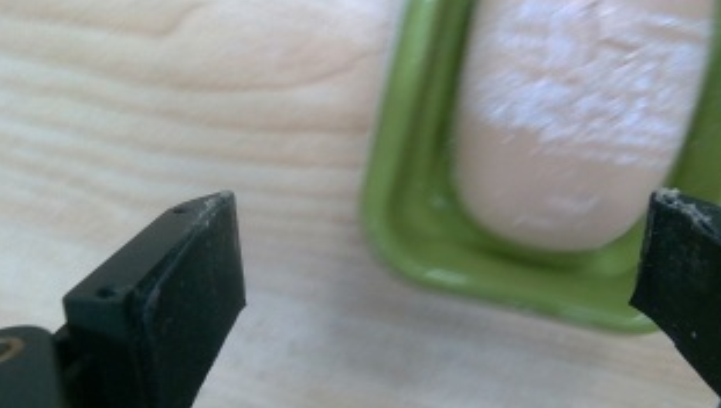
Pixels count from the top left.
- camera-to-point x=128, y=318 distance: 6.6 cm
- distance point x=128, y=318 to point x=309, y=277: 10.4 cm
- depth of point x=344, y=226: 16.4 cm
